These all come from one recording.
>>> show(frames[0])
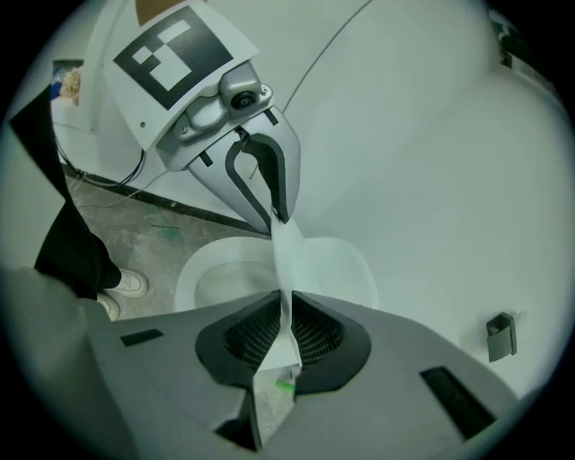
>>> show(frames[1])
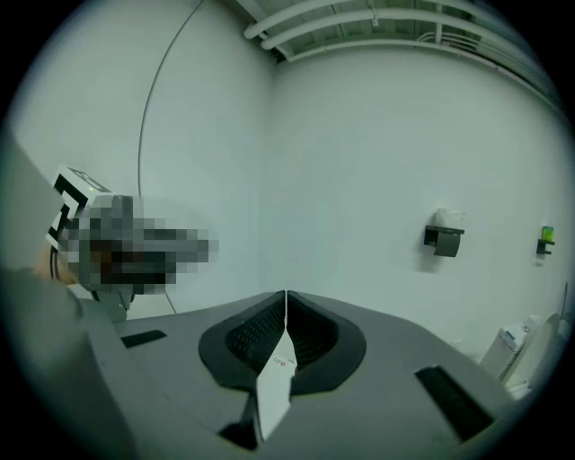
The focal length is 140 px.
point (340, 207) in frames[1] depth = 723 millimeters.
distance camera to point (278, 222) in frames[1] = 919 millimeters.
